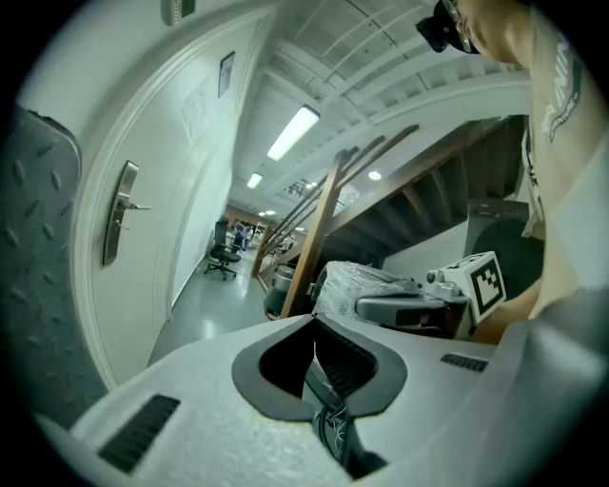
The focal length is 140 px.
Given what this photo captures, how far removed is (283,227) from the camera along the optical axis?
2571mm

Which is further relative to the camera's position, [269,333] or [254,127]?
[254,127]

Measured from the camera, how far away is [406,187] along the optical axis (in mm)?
1030

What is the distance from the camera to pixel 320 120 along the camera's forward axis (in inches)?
55.43

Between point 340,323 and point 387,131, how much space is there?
1738 mm

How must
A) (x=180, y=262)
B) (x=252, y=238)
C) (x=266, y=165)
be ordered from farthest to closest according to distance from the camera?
1. (x=252, y=238)
2. (x=266, y=165)
3. (x=180, y=262)

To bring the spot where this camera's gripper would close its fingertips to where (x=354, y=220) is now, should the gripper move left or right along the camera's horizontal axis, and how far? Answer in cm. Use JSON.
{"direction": "right", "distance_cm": 45.6}

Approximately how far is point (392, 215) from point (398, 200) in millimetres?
201

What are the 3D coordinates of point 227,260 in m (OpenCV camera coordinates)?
(-1.591, 0.321, 2.646)

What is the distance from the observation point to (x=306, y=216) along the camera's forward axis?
197.3 cm

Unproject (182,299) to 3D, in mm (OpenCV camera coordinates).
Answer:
(-1639, 721, 1462)

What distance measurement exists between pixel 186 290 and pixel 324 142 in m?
2.888

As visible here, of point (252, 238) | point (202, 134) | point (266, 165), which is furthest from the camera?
point (252, 238)

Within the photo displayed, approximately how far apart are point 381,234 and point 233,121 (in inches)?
78.79

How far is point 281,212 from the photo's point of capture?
4058 millimetres

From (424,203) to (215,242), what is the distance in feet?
10.547

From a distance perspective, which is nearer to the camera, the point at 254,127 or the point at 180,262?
the point at 180,262

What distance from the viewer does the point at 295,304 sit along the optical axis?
1531mm

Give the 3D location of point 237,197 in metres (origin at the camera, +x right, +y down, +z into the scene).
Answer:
(-1.979, -1.319, 3.714)

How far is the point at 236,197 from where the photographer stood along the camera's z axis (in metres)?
3.706

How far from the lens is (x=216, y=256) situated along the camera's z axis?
2548 millimetres

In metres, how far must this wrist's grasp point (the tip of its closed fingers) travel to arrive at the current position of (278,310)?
2.037

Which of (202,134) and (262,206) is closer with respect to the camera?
(202,134)

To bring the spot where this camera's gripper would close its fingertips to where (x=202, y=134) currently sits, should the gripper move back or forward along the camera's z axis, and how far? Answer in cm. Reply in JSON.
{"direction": "forward", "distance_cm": 51.9}

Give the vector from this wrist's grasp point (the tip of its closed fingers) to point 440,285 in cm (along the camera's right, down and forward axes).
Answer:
(17.3, 0.4, 4.2)

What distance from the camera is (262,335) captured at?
0.246 feet

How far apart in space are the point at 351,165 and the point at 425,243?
4.735 ft
